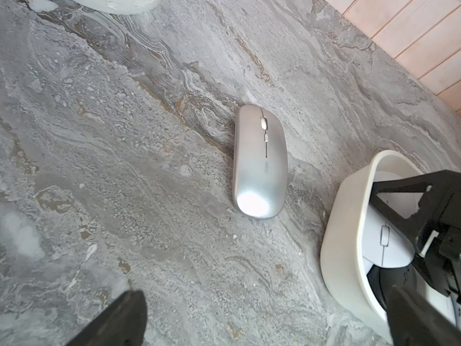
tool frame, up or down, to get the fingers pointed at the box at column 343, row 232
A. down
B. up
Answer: A
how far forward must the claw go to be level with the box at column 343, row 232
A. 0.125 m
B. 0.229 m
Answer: A
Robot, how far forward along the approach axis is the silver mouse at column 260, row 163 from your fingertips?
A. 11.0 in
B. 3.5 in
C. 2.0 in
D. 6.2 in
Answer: D
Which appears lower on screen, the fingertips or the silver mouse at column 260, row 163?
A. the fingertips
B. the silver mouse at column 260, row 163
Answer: A
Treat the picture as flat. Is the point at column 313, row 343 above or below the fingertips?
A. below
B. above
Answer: A
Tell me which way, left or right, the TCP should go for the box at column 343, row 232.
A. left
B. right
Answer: B
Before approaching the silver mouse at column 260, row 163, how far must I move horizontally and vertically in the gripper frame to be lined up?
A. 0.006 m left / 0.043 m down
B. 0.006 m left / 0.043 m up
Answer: A
